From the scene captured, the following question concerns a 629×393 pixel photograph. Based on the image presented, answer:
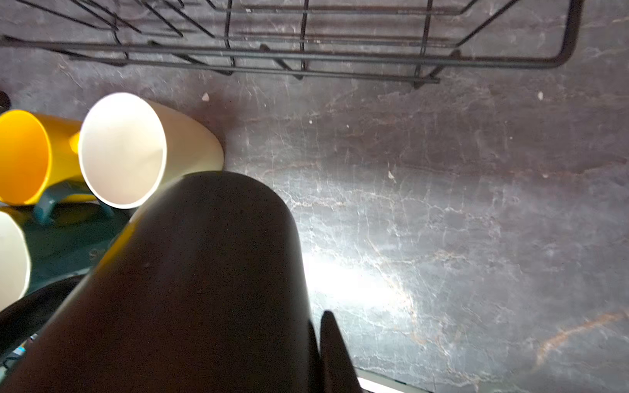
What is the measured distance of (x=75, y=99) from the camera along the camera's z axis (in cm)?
32.1

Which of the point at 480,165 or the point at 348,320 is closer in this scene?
the point at 480,165

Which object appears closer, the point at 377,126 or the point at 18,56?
the point at 377,126

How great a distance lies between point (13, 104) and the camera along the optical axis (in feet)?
1.12

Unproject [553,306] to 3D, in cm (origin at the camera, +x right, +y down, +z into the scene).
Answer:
(20.8, 8.8, 24.1)

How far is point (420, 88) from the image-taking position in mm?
246

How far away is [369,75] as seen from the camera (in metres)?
0.25

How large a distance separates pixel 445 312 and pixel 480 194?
0.354ft

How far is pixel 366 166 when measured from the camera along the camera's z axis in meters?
0.26

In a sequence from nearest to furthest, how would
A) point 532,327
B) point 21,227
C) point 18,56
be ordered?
point 21,227, point 532,327, point 18,56

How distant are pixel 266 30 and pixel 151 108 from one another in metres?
0.15

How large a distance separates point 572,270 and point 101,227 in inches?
17.68

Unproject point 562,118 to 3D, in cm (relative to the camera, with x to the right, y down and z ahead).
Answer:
(21.2, -6.3, 22.8)

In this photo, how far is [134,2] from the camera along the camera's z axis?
0.958 feet

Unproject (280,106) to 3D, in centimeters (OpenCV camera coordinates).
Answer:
(-3.7, -9.1, 27.1)

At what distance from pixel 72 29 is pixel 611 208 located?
0.61m

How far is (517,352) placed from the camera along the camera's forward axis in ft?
0.82

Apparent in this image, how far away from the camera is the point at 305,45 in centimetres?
26.2

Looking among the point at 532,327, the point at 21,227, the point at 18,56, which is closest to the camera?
the point at 21,227

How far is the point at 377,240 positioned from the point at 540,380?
17.6cm

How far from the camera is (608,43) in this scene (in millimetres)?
218

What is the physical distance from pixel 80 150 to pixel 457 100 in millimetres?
326

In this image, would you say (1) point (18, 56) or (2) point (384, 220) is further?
(1) point (18, 56)
